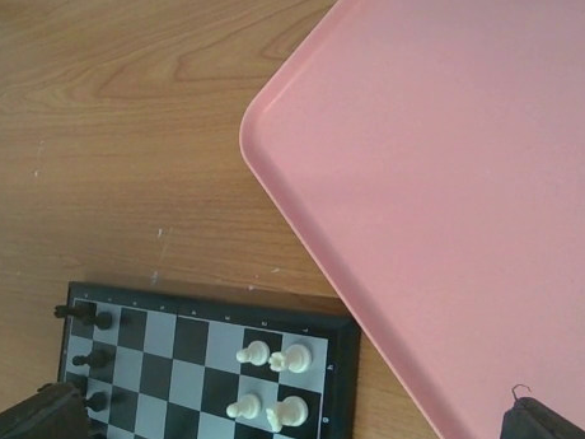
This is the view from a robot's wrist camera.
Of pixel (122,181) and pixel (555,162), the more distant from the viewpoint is pixel (122,181).
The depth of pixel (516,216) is 26.8 cm.
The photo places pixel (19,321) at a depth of 50.9 cm.
